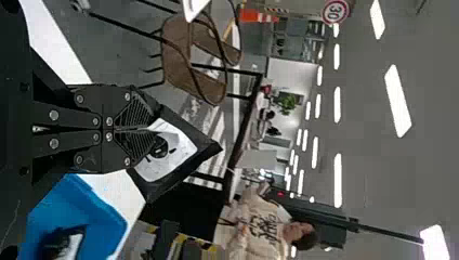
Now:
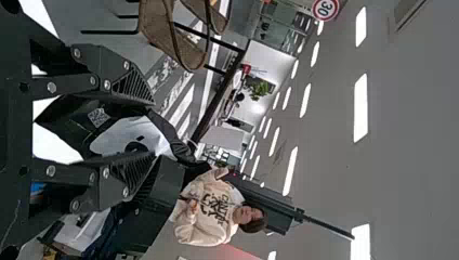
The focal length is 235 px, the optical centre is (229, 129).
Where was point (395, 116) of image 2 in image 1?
[438, 101]
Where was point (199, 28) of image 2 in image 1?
[216, 63]
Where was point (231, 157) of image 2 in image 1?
[274, 176]
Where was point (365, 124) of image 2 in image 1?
[407, 116]
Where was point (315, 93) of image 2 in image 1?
[346, 95]
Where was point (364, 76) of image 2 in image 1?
[392, 66]
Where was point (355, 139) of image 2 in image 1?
[399, 133]
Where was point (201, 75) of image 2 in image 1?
[228, 102]
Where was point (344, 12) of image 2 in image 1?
[357, 9]
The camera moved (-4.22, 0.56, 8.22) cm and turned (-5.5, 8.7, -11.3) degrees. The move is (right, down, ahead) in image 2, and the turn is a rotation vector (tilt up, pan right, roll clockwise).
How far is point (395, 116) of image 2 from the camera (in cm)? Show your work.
Match in image 1: (438, 101)
Lens distortion: small
With the camera's turn undone = (438, 101) rotated by (5.5, -8.7, 11.3) degrees = (386, 117)
Shift in x = 386 - 395 = -9 px, too small to triangulate
Depth by eye ~ 269.4 cm
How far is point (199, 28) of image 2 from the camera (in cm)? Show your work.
Match in image 1: (216, 63)
Lens distortion: small
With the camera's turn undone = (216, 63) rotated by (5.5, -8.7, 11.3) degrees = (195, 32)
Shift in x = 195 - 199 = -4 px, too small to triangulate
Depth by eye ~ 352.0 cm
